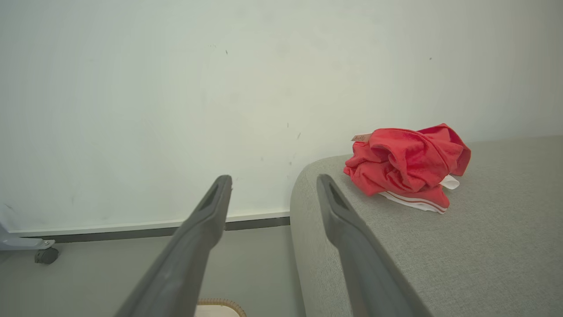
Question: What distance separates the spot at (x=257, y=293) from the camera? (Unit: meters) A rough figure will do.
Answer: 0.60 meters

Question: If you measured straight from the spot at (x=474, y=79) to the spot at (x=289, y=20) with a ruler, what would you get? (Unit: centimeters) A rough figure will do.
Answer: 56 centimeters

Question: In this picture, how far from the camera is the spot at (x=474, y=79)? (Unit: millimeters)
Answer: 605 millimeters

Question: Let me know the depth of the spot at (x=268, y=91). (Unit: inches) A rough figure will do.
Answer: 24 inches

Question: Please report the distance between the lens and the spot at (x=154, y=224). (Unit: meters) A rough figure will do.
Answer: 0.77 meters

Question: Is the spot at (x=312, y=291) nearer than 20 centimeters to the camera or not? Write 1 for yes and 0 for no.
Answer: 0

